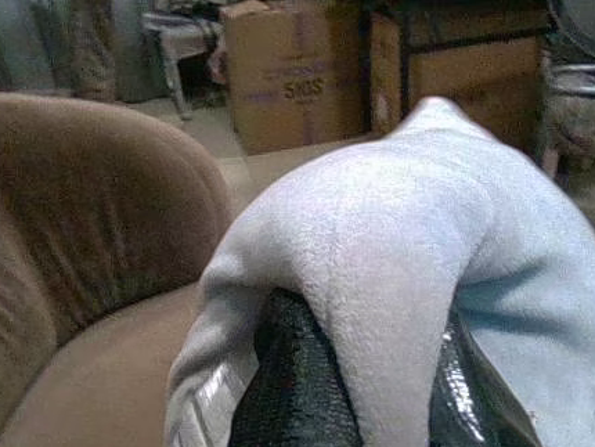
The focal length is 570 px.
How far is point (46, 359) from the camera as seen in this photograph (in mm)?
740

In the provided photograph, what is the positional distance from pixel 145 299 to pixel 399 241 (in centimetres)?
82.8

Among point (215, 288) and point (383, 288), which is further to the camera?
point (215, 288)

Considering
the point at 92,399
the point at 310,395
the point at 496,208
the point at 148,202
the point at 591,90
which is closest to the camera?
the point at 310,395

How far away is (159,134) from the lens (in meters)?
0.832

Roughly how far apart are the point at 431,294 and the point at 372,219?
0.011m

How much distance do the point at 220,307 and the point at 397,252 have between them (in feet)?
0.199

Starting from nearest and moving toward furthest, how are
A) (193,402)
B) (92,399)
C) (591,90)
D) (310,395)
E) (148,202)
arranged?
(310,395), (193,402), (92,399), (148,202), (591,90)

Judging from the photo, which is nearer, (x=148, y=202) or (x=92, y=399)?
(x=92, y=399)

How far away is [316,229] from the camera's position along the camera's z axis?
7.1 centimetres

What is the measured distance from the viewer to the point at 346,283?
0.064m

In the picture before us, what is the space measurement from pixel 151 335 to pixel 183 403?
2.176ft

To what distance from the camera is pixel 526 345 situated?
0.347ft

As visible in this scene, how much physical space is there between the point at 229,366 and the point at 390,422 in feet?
0.207

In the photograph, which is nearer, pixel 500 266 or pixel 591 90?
pixel 500 266

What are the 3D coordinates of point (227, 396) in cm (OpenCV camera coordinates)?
(-1.4, 3.4, 11.2)

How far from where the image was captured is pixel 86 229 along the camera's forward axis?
2.553 ft

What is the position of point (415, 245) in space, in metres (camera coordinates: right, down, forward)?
(0.014, 0.003, 0.067)

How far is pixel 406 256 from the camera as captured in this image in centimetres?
6.5

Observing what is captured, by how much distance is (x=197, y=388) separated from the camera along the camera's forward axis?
0.119 metres

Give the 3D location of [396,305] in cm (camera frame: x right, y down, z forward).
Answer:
(1.1, 0.9, 6.2)

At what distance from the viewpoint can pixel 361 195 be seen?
0.073 m
